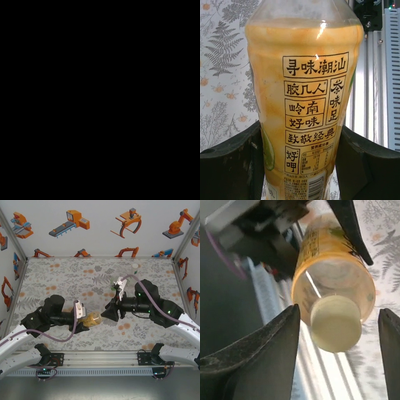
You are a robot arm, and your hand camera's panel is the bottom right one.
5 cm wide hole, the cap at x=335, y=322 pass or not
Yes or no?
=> Yes.
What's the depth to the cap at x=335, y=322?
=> 154 mm.
